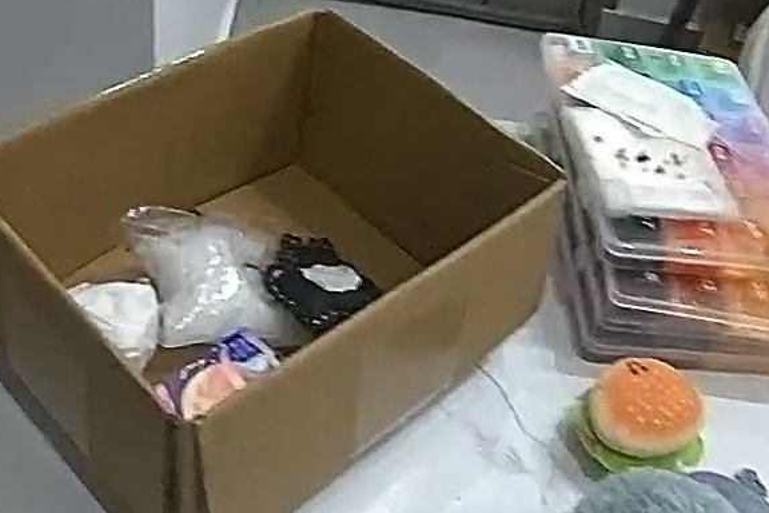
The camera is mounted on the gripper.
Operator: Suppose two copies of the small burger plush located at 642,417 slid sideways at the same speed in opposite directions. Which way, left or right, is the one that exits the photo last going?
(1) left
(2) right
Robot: (1)
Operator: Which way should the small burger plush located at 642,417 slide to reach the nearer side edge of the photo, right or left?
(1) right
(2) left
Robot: (1)
